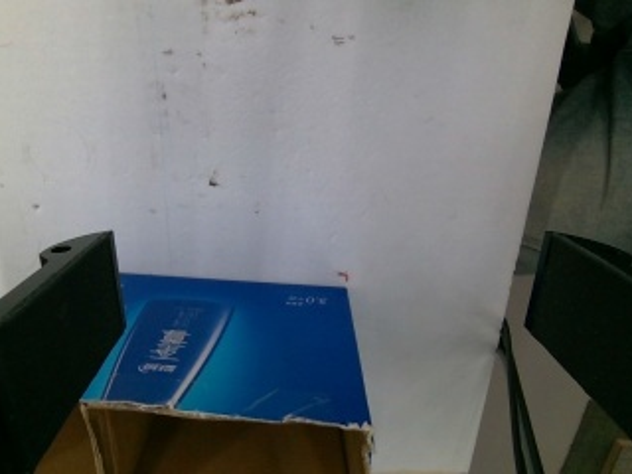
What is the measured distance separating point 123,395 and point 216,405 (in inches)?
2.01

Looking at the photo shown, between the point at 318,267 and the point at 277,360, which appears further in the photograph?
the point at 318,267

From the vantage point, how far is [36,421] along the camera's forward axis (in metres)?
0.07

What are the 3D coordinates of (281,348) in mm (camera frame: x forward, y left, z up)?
(280, 23, -73)

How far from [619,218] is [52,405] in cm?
48.2

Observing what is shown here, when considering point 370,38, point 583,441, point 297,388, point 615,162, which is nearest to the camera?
point 297,388

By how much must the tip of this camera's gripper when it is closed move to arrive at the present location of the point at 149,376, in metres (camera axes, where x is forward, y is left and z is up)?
(0.129, 0.099, -0.073)

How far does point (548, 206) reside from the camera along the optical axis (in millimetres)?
430

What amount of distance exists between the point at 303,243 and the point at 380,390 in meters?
0.17

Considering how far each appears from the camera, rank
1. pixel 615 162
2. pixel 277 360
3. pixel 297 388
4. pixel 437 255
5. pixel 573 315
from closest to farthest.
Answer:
pixel 573 315 → pixel 297 388 → pixel 277 360 → pixel 437 255 → pixel 615 162

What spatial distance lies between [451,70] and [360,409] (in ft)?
0.81

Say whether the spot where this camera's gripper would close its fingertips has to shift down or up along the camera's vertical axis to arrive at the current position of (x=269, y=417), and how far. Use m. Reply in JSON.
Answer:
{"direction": "down", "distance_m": 0.087}

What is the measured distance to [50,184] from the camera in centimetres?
34.1

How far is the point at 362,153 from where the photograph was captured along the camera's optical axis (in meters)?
0.34

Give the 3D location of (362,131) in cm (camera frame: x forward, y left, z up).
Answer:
(33.5, -3.5, 8.2)

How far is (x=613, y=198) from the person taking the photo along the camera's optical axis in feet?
1.37

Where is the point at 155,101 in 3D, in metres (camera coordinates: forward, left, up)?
(0.322, 0.124, 0.104)

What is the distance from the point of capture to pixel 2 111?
1.052 ft

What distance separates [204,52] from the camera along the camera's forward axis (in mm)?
312

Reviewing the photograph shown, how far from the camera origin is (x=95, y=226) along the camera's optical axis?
13.89 inches

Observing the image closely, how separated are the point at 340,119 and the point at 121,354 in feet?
0.74

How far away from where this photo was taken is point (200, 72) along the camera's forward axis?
31.6 centimetres

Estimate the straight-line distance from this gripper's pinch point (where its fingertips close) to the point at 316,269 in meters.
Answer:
0.26

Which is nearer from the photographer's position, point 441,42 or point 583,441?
point 441,42

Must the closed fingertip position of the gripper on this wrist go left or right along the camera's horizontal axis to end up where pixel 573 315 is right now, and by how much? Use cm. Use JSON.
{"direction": "right", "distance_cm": 5.0}

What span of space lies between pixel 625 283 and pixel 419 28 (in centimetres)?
28.3
